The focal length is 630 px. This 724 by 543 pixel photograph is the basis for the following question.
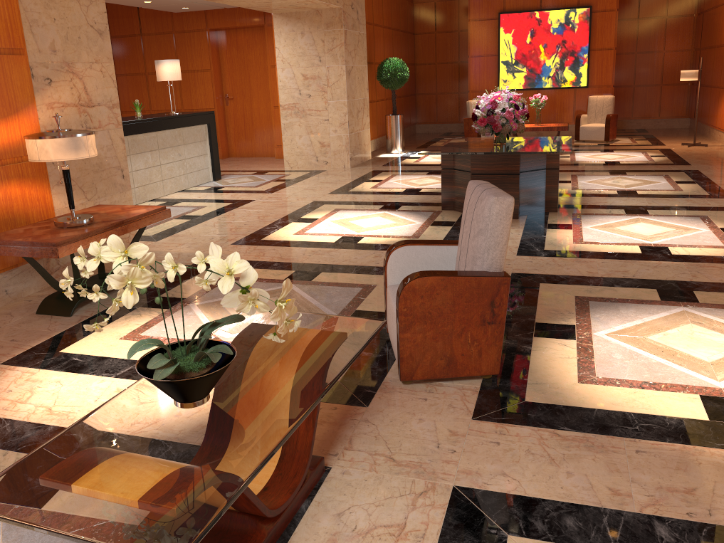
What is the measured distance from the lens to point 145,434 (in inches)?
79.4

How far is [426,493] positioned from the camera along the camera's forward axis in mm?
2454

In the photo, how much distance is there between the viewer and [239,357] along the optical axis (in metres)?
2.54

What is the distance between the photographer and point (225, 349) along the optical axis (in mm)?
2124

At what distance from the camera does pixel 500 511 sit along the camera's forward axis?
234 centimetres

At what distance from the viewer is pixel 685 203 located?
723cm

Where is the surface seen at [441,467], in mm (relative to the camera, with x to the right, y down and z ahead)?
(322, 800, 2607)

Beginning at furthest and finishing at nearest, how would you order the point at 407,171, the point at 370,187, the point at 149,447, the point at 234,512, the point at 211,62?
the point at 211,62 → the point at 407,171 → the point at 370,187 → the point at 234,512 → the point at 149,447

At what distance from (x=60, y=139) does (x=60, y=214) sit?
4.10 ft

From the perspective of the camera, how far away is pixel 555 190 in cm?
701

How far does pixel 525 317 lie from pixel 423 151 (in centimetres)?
321

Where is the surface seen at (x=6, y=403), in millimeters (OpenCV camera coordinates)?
(-1848, 684, 3313)

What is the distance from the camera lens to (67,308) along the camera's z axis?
4549 mm

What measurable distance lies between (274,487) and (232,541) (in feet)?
0.88

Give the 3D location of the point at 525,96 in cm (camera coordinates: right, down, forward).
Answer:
(379, -407, 1449)

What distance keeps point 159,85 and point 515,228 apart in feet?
32.4

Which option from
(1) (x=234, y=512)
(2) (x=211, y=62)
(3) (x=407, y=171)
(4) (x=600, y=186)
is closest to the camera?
(1) (x=234, y=512)

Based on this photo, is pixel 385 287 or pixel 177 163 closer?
pixel 385 287

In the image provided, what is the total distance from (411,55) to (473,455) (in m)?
15.4

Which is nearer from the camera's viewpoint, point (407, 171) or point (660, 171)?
point (660, 171)

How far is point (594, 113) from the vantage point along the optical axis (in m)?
13.7

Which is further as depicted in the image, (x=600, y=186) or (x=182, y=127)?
(x=182, y=127)

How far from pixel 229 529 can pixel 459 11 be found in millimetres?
16478
